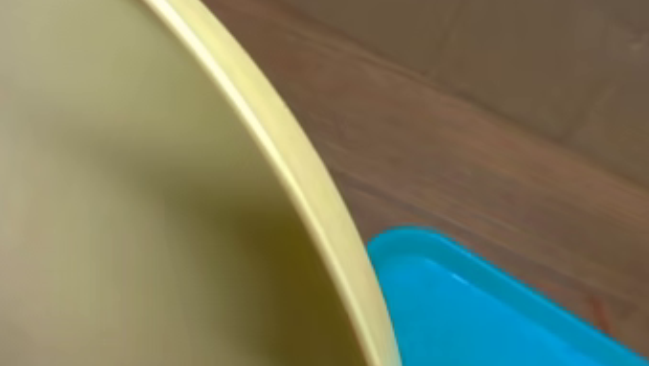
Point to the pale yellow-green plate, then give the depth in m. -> column 87, row 251, 0.130 metres
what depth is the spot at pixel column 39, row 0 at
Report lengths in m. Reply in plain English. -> Roughly 0.119 metres from the viewpoint.
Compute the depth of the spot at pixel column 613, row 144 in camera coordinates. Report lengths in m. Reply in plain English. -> I'd say 0.556 metres.
